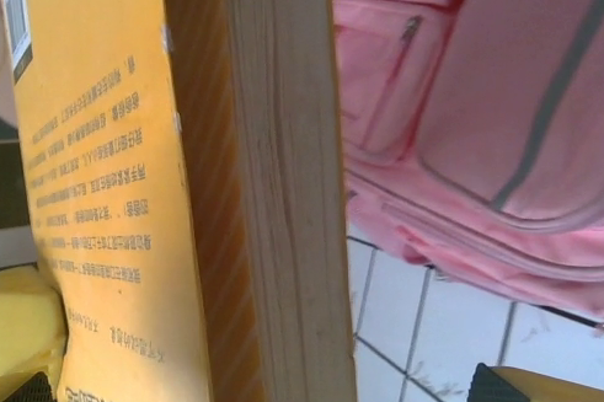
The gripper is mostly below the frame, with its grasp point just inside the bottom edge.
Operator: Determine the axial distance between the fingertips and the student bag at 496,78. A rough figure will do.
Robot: roughly 0.21 meters
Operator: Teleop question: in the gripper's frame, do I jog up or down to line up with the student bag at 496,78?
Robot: up
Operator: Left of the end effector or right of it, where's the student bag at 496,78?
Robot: right
